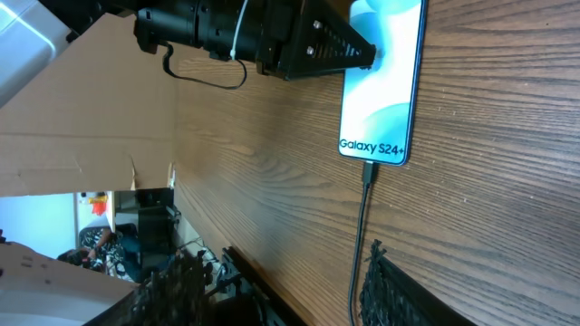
Teleop check: in the wrist view, should I jog up or down to line up with the phone, and how far (centimeters)?
=> 1.6 cm up
Tell me how much farther the gripper must advance to line up with the phone. (Unit: centimeters)
=> 21.2 cm
Exercise: find the lateral displacement from the fingertips to the phone. (Unit: centimeters)
=> 8.7 cm right
